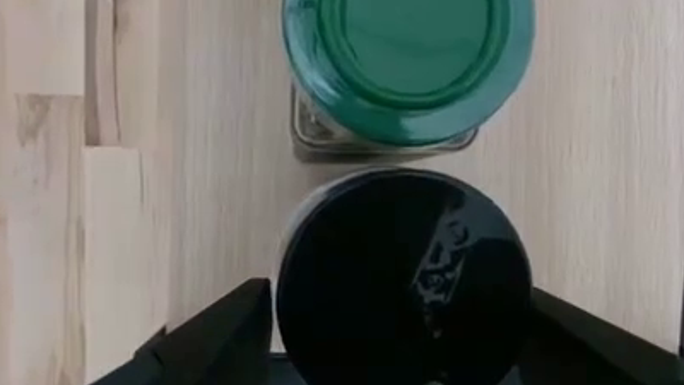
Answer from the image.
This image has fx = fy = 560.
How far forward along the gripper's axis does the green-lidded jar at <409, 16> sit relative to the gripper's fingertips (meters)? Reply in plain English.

In the pointing direction, the distance still to close between the jaws and the green-lidded jar at <409, 16> is 0.006 m.

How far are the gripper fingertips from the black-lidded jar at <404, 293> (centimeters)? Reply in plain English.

Distance from the claw tips to the black-lidded jar at <404, 293> is estimated at 1.8 cm.

